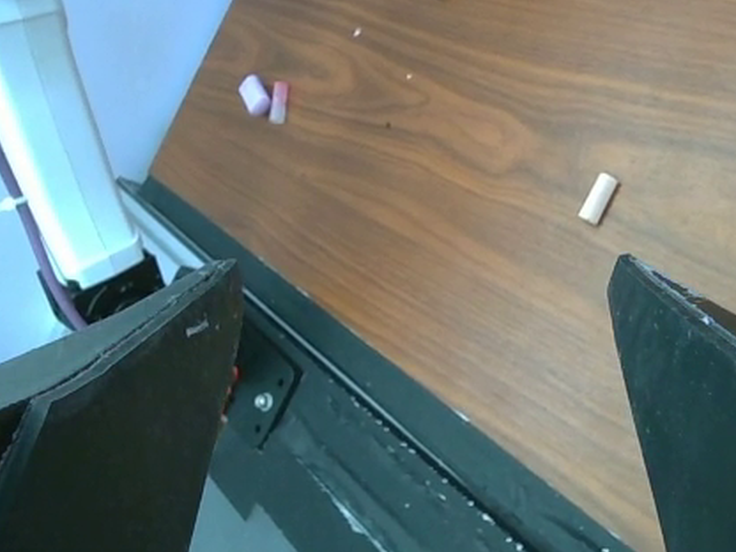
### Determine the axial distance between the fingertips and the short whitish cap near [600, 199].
approximately 18.2 centimeters

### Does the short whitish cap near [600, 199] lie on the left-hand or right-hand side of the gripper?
right

